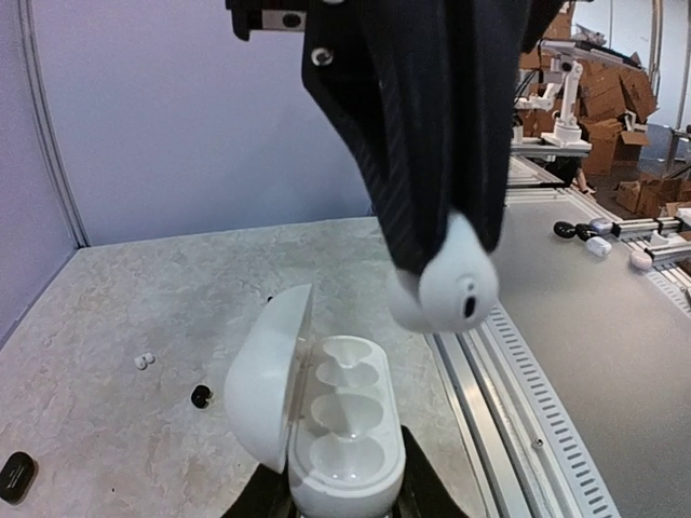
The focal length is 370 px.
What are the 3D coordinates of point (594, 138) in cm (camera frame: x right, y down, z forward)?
(258.0, -117.8, 303.5)

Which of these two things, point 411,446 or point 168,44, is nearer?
point 411,446

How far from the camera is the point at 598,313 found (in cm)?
45.7

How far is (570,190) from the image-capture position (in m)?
0.85

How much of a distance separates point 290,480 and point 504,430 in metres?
0.34

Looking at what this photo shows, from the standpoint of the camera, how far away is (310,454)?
0.06m

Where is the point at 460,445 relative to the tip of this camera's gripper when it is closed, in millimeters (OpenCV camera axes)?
(117, 138, 227)

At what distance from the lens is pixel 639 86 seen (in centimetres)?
303.6

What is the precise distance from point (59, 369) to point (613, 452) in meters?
0.71

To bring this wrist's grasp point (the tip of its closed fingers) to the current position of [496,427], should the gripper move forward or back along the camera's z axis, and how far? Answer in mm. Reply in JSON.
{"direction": "forward", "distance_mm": 244}

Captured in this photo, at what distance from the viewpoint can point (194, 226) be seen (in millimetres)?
797

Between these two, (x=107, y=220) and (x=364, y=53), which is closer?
(x=364, y=53)

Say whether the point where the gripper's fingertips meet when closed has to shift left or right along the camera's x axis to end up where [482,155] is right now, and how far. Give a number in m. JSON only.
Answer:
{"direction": "right", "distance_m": 0.022}

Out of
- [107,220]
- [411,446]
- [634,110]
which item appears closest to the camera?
[411,446]

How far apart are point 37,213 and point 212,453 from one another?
0.68m

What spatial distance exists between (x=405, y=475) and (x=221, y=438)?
339 mm

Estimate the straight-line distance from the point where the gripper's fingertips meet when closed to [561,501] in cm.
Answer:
31.1

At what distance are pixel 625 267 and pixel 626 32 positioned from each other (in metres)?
4.36

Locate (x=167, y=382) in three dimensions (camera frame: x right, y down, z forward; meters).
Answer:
(-0.217, 0.160, 0.404)

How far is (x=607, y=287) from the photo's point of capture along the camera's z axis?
1.656ft

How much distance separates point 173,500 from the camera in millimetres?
273

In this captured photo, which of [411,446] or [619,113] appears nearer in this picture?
[411,446]

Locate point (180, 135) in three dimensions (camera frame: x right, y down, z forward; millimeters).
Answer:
(-338, -247, 692)

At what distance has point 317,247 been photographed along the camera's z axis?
2.171 feet

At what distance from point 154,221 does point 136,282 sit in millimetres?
233

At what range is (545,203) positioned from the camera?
0.79 meters

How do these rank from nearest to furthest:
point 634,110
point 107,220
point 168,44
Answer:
point 168,44 → point 107,220 → point 634,110
